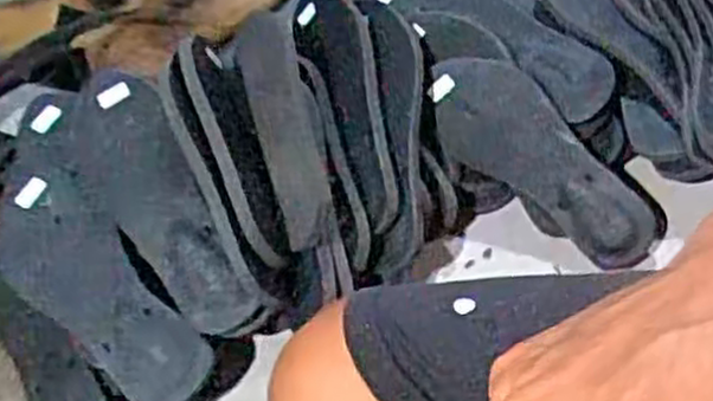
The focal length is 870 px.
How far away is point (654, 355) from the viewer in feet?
0.61

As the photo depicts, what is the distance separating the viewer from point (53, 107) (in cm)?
82.1

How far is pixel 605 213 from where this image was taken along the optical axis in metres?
0.70

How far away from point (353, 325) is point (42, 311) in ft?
1.17

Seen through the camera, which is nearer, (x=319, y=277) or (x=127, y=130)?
(x=319, y=277)

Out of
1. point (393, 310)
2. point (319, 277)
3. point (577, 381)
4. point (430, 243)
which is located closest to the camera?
point (577, 381)

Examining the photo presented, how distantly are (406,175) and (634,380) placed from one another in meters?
0.56

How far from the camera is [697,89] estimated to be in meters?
0.65

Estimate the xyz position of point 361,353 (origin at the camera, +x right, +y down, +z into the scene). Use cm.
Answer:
(0.5, 8.3, 49.1)

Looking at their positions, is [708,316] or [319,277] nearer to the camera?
[708,316]

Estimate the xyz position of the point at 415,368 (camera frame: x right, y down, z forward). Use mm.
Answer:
(34, 92, 483)

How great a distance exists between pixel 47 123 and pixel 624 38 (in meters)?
0.50

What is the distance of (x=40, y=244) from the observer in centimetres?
78.3

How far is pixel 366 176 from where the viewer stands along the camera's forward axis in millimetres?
733

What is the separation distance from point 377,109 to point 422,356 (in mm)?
306

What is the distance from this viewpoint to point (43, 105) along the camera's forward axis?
0.84 meters

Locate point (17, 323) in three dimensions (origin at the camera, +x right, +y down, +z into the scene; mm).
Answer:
(-261, 97, 777)

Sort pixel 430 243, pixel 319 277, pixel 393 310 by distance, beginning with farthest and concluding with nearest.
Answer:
1. pixel 430 243
2. pixel 319 277
3. pixel 393 310

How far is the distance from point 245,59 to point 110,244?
0.629ft

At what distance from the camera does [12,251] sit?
31.07 inches

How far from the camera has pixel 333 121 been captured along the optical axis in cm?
75.2

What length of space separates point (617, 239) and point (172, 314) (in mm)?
358

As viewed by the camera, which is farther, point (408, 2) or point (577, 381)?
point (408, 2)
